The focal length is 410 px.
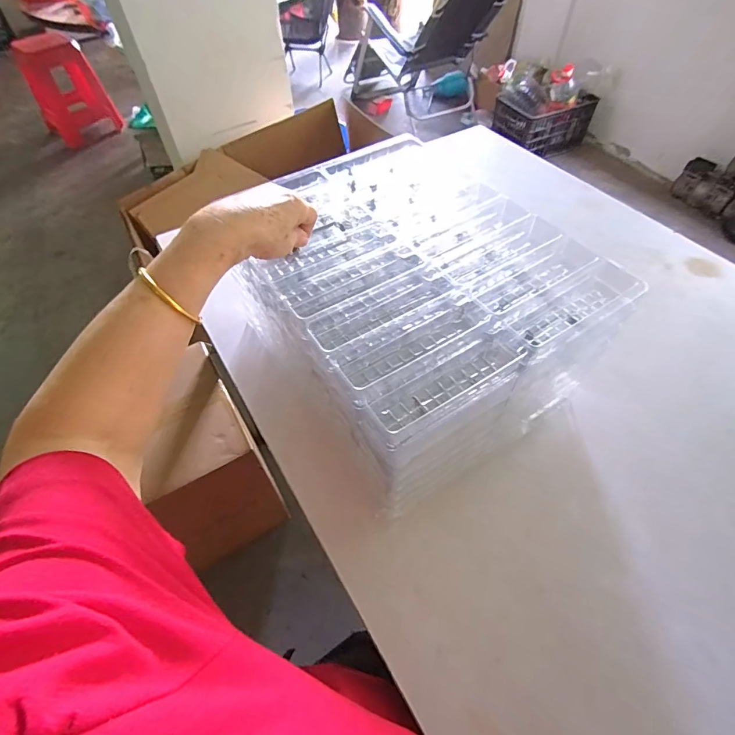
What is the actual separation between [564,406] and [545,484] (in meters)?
0.130

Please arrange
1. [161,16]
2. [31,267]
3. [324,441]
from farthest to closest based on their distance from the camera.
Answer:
[31,267]
[161,16]
[324,441]

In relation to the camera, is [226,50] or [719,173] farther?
[719,173]

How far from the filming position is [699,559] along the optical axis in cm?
50.0

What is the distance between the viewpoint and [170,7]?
4.390ft

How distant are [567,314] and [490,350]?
114 mm

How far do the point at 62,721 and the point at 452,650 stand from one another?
1.261 ft

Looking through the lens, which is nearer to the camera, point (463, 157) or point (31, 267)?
point (463, 157)

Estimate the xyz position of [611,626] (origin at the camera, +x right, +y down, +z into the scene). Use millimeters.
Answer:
(262, 278, 442)

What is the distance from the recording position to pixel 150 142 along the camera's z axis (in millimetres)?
2171

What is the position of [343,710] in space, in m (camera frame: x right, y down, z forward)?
(-0.015, 0.225, 0.270)

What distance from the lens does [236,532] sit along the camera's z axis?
1.095 m

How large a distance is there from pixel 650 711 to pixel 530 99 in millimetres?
2786

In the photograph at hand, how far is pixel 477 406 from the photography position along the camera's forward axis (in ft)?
1.731

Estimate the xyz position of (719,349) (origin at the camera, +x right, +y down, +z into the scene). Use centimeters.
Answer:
(57.6, -3.0, 67.3)

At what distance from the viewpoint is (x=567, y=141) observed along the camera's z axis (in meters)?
2.406

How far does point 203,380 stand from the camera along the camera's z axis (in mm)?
988

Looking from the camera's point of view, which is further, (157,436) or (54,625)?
(157,436)

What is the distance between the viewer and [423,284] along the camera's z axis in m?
0.491

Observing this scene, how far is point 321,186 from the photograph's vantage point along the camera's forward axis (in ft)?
1.956

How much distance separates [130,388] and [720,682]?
634 mm

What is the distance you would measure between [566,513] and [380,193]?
496 millimetres

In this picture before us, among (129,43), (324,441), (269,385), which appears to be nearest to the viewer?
(324,441)
